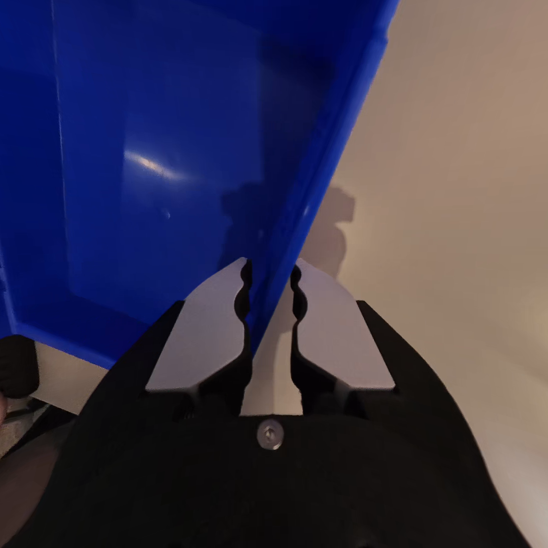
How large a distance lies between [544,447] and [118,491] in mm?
384

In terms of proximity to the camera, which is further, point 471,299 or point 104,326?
point 104,326

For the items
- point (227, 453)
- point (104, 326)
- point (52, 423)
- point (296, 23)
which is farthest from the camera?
point (52, 423)

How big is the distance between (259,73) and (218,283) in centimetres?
13.8

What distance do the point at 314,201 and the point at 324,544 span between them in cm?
8.1

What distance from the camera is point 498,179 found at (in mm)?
149

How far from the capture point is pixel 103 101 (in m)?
0.17

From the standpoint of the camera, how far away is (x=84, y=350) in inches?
8.39

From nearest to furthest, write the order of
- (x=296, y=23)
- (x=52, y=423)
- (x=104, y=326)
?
1. (x=296, y=23)
2. (x=104, y=326)
3. (x=52, y=423)

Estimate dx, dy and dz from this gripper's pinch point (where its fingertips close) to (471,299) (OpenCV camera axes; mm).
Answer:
(160, 27, 39)

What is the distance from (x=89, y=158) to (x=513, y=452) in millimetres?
495

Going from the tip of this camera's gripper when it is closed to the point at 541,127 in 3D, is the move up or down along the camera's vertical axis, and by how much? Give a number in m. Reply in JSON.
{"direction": "up", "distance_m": 0.080}

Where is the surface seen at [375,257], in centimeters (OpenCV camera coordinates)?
(8.1, -1.3, 18.3)

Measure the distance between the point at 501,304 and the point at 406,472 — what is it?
0.21 meters

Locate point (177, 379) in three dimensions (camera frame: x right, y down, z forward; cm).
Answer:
(-2.7, 3.0, 6.5)

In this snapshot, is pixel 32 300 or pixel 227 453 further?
pixel 32 300

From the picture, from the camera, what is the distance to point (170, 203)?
191mm

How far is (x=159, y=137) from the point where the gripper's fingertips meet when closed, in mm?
129

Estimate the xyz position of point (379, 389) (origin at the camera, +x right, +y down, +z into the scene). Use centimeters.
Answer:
(2.9, 3.2, 6.3)

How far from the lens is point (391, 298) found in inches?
7.68

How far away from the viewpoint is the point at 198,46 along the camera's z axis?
14.5cm

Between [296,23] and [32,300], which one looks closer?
[296,23]

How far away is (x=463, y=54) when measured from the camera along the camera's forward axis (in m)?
0.13

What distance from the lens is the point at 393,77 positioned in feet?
0.45

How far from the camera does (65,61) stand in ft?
0.52

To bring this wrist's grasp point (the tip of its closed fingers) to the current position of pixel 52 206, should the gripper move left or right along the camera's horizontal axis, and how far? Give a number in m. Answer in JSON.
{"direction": "left", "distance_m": 0.189}

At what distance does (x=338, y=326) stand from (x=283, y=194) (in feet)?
0.40
